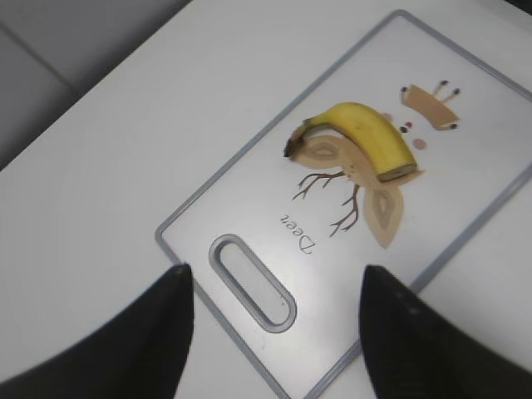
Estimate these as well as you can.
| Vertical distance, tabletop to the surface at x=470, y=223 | 0.0 in. |
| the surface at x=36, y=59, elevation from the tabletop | 2.3 in. |
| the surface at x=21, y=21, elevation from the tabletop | 4.0 in. |
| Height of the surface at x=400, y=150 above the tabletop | 1.4 in. |
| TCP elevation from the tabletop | 10.9 in. |
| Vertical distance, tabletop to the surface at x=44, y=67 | 1.7 in. |
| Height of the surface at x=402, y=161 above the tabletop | 1.4 in. |
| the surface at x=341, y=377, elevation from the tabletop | 0.0 in. |
